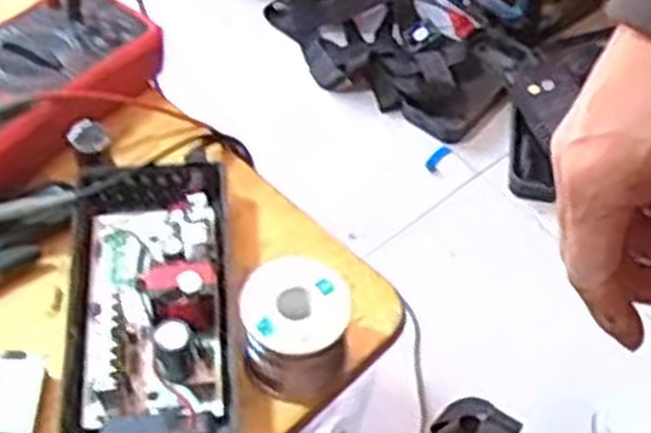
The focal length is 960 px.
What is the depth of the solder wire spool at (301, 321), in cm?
48.3
